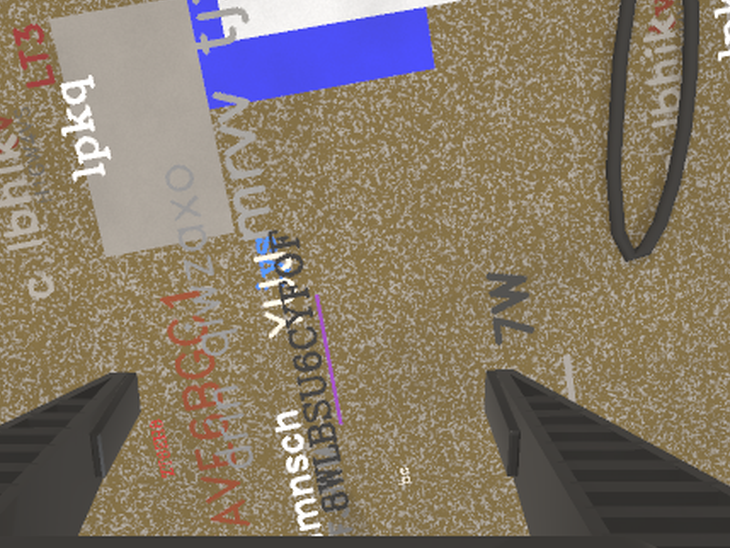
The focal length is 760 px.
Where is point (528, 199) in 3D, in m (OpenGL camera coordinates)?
(0.060, 0.027, -0.283)

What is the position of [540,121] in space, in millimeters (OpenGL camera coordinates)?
(63, 55, -278)

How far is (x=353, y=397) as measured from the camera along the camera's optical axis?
0.940 feet

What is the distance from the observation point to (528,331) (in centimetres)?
29.2

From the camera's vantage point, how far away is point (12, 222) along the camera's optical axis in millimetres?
257

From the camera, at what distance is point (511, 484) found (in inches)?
11.91

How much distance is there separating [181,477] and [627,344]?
0.582ft

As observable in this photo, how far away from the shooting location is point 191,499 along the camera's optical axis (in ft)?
0.933

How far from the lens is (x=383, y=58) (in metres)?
0.266

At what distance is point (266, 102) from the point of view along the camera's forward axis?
262 mm

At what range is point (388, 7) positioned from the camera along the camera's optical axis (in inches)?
10.35

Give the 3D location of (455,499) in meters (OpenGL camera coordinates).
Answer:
(0.035, -0.088, -0.300)

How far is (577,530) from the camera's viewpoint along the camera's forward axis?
4.31 inches
